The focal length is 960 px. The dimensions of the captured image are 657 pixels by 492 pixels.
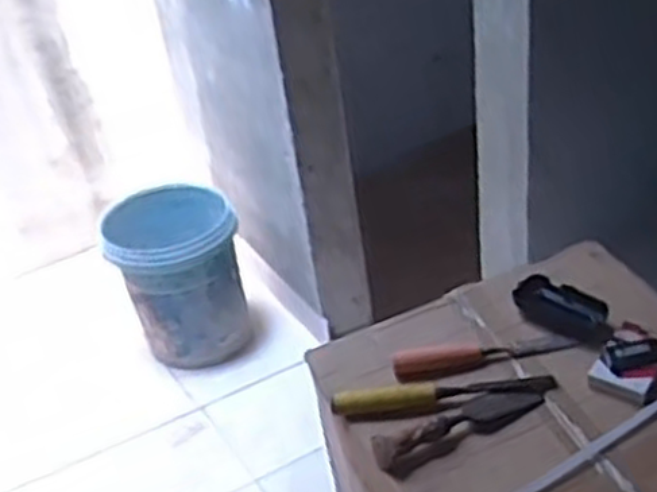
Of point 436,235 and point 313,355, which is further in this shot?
point 436,235

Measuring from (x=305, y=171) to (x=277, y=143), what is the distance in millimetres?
94

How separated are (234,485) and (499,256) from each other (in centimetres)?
88.5

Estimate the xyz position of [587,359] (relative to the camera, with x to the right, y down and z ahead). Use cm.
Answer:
(28.0, 12.1, 99.7)

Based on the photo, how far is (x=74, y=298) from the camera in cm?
268.6

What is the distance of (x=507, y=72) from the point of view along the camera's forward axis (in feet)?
4.31

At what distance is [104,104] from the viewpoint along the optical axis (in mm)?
2570

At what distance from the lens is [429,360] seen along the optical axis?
3.414 feet

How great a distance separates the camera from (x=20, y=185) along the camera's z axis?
2.56 m

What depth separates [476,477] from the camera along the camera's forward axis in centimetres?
90.1

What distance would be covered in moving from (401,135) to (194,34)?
0.61 metres

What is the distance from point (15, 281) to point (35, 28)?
2.050ft

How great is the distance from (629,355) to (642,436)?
8.7 cm

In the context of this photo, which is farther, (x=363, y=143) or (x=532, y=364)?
(x=363, y=143)

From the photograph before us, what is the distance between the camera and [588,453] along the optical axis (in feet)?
3.07

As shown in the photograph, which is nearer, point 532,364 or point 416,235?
point 532,364

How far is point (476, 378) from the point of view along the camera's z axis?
1017mm

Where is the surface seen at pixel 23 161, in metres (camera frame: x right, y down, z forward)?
(-0.725, -0.195, 2.557)

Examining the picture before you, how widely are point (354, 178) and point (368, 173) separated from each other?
0.04 m

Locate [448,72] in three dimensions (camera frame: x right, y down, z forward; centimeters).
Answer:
(25.3, -35.1, 199.5)

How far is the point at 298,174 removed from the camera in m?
2.15
